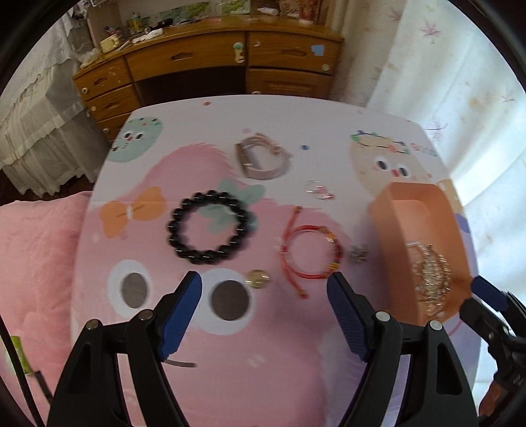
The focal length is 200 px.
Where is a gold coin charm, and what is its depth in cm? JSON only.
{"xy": [258, 278], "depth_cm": 20.0}
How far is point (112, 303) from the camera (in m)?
0.178
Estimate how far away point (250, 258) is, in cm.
20.9
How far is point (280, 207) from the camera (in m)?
0.233
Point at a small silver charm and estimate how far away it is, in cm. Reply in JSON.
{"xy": [358, 254], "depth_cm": 21.3}
